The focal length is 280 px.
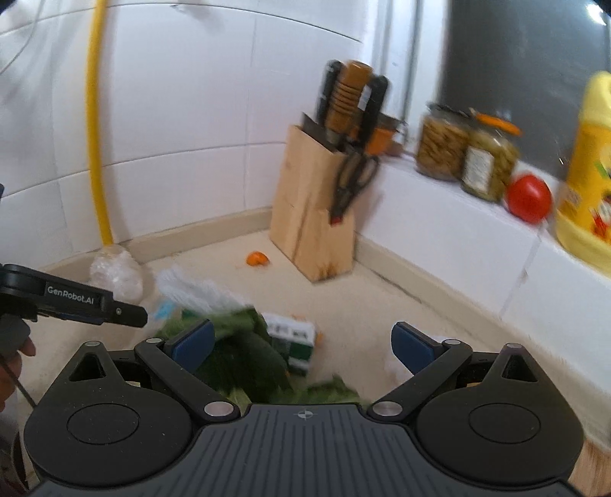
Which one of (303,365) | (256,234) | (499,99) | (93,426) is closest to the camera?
(93,426)

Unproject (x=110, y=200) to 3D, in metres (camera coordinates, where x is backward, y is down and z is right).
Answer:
(-0.351, -0.088, -0.294)

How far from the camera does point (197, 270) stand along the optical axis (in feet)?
1.378

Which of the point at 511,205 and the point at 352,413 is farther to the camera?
the point at 511,205

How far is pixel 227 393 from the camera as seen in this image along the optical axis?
0.603 feet

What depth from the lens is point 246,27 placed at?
0.340 m

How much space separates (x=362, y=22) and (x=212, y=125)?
0.407 m

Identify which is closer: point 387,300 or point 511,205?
point 511,205

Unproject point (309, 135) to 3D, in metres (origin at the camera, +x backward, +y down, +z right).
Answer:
(-0.358, -0.165, 0.006)

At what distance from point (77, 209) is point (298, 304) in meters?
0.360

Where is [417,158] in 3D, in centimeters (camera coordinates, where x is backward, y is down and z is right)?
(-39.6, -15.4, 17.2)

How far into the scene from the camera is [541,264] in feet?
0.854

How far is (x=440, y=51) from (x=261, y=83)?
1.073ft

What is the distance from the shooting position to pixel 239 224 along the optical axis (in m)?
0.518

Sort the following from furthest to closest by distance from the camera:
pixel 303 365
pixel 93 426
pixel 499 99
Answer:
pixel 499 99, pixel 303 365, pixel 93 426

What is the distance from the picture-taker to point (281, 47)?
39.7 centimetres

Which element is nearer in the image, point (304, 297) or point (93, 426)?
point (93, 426)

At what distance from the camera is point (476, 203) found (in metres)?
0.323

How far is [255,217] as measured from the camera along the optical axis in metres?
0.534

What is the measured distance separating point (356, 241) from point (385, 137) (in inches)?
7.48

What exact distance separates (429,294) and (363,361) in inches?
6.24

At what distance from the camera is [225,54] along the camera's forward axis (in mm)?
349

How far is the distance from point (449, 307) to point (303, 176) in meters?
0.279
